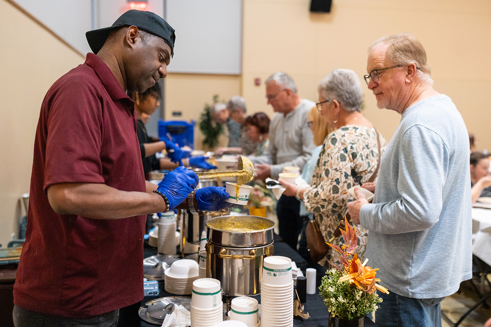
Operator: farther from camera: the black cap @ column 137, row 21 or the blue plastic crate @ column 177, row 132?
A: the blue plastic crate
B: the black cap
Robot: A
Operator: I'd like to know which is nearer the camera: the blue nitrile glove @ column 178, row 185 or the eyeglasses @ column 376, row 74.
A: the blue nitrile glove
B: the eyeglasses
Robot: A
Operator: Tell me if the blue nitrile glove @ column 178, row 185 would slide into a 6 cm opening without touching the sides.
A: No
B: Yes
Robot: A
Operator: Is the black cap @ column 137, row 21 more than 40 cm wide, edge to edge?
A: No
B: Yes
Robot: A
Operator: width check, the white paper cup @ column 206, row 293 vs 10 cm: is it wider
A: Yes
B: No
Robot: B
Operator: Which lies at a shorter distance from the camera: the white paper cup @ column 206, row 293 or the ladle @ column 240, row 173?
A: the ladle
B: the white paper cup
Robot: B
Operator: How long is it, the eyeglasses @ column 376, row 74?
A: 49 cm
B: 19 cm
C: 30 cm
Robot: B
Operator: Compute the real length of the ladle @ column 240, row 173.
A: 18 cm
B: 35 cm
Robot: B
